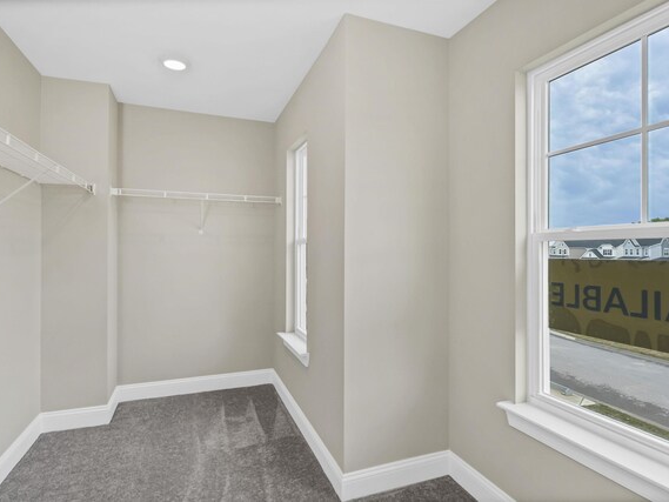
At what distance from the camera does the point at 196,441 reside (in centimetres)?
251

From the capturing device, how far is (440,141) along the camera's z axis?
2072mm

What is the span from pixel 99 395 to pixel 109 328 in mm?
490

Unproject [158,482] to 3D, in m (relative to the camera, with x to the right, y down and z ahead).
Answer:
(-0.99, 1.30, 2.10)

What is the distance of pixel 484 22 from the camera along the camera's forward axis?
1.83 meters

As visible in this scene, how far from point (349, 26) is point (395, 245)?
1.17 metres

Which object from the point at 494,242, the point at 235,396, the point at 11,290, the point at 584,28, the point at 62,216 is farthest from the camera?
the point at 235,396

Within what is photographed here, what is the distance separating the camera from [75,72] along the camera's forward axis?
103 inches

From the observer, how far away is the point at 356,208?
1913 millimetres

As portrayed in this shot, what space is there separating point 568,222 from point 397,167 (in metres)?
0.87

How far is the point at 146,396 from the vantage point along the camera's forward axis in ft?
10.6

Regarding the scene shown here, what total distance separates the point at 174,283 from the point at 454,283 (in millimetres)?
2484

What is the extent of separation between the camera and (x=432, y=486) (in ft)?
6.46

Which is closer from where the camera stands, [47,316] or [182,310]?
[47,316]

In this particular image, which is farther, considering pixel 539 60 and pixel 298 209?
pixel 298 209

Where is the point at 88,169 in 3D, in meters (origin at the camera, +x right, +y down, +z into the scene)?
(-1.80, -0.60, 2.76)

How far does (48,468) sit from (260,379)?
64.2 inches

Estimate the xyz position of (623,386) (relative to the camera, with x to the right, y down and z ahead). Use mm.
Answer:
(1076, 503, 1311)

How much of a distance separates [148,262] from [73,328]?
2.47ft

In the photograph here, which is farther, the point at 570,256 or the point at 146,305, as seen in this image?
the point at 146,305

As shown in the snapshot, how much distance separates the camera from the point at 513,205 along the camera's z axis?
1.66 metres

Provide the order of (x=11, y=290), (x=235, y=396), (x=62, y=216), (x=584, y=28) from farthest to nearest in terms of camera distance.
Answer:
(x=235, y=396), (x=62, y=216), (x=11, y=290), (x=584, y=28)

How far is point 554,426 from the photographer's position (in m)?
1.45
